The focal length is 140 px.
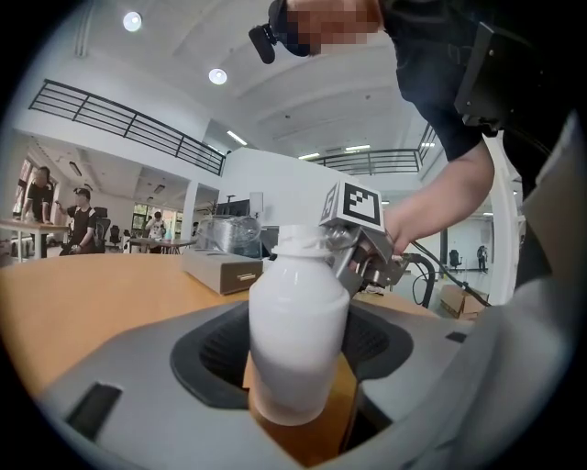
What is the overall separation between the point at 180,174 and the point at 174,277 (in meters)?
5.22

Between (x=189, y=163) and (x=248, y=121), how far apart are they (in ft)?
13.22

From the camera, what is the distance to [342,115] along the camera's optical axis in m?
5.22

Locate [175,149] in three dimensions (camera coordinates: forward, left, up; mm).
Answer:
(3504, 4073, 2866)

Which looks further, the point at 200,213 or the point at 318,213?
the point at 200,213

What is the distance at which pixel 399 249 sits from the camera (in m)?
0.20

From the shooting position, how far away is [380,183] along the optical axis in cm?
404.5

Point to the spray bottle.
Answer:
(298, 321)

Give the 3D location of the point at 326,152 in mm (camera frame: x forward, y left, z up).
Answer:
(8086, -2128, 5084)

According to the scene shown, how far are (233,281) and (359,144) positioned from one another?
9.34 meters

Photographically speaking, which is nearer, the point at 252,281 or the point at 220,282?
the point at 220,282

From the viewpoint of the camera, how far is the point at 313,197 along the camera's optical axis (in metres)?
3.22

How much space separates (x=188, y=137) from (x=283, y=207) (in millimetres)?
4590

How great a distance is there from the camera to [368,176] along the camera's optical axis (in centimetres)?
424.8

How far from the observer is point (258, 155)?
4.26 meters

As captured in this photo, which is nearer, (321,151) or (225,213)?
(225,213)

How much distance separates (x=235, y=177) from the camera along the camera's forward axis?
4.63 m

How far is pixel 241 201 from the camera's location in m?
3.73
